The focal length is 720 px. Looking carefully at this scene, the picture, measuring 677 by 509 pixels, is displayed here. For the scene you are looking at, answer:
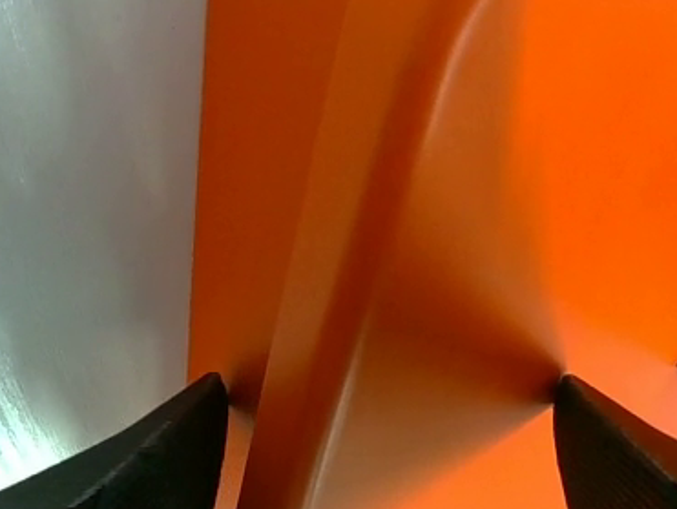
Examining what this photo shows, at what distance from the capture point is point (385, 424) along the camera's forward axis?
0.108 m

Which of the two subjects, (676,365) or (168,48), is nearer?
(168,48)

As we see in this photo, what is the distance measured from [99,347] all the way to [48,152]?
1.71 inches

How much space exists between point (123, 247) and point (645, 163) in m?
0.095

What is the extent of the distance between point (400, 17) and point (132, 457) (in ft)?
0.219

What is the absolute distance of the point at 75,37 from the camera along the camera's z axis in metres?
0.116

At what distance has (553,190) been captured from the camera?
10.3 centimetres

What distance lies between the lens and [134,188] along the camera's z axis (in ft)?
0.444

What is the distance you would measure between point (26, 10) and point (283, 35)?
0.122ft

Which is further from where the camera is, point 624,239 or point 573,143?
point 624,239

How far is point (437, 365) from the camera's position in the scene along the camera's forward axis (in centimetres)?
10.9

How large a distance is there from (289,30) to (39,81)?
0.040 m

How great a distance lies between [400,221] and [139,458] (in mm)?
49

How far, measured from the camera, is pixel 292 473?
105 millimetres

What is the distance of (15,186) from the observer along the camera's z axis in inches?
4.76

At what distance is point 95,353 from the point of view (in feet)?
0.484

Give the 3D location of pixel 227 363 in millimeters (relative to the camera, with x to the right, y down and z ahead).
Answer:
(-22, 22, 144)

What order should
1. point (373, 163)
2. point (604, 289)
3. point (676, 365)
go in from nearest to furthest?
point (373, 163), point (604, 289), point (676, 365)

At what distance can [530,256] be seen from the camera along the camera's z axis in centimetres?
10.8

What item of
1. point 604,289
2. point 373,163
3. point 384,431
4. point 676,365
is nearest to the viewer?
point 373,163

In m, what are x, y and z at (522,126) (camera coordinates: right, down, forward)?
(0.024, -0.016, 0.091)

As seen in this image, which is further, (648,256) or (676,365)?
(676,365)

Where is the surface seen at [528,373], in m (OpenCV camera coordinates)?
(0.035, 0.022, 0.130)
